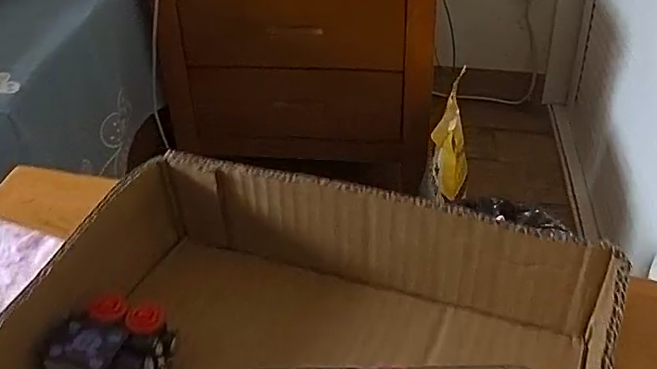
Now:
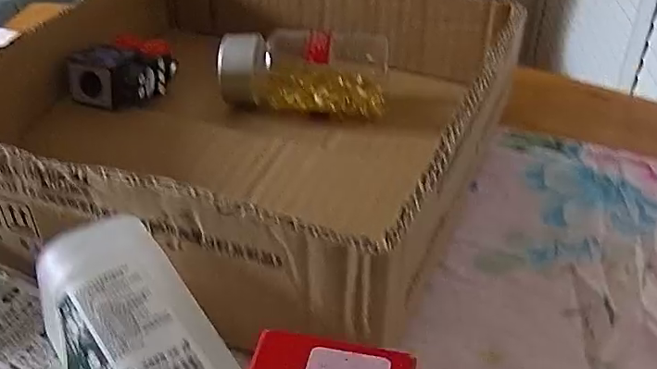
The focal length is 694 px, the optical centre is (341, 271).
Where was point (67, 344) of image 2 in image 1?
out of view
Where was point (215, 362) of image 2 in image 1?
out of view
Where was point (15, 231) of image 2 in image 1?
out of view
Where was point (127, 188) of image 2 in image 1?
out of view
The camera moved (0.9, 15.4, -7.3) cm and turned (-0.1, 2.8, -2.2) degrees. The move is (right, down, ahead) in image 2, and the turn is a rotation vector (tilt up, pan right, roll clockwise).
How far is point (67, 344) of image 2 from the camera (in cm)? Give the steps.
Same point in image 1: out of view, so can't triangulate
Estimated depth ~ 21.9 cm
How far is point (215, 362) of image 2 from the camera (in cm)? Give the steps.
Same point in image 1: out of view, so can't triangulate
Estimated depth ~ 20.6 cm
